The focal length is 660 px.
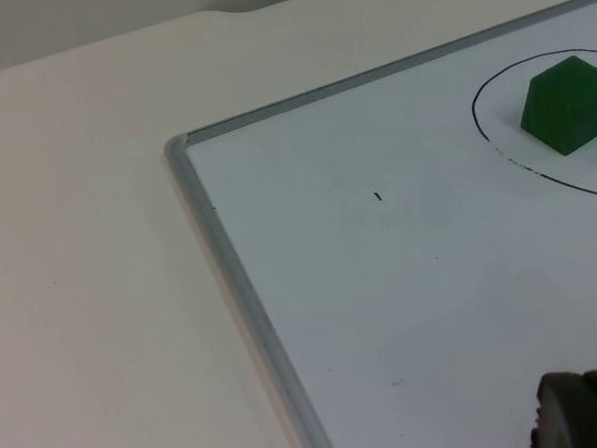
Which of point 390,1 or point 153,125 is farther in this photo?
point 390,1

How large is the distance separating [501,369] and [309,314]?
0.13 m

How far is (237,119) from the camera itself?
604 mm

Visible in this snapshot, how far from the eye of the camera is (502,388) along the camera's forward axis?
16.05 inches

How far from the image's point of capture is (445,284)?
46.4 centimetres

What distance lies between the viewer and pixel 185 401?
423mm

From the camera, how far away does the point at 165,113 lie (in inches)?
24.47

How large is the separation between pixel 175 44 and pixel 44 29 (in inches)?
5.10

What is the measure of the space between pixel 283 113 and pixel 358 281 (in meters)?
0.20

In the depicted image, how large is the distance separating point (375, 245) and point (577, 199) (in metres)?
0.16

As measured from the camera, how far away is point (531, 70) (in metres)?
0.62

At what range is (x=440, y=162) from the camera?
0.55 m

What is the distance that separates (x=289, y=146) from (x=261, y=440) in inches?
10.42

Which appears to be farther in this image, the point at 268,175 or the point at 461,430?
the point at 268,175

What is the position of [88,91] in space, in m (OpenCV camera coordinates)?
(-0.201, -0.126, 0.654)

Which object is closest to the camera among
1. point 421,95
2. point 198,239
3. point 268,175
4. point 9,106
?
point 198,239

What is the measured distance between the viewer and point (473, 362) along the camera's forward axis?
42.2cm

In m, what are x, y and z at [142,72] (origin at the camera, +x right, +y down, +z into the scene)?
(-0.152, -0.149, 0.667)

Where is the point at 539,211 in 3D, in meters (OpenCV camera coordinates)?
(0.182, -0.009, 0.501)

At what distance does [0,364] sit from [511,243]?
0.36 metres

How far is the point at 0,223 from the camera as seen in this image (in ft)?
1.78

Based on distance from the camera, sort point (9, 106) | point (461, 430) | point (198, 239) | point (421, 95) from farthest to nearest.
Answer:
point (9, 106), point (421, 95), point (198, 239), point (461, 430)

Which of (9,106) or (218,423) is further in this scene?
(9,106)
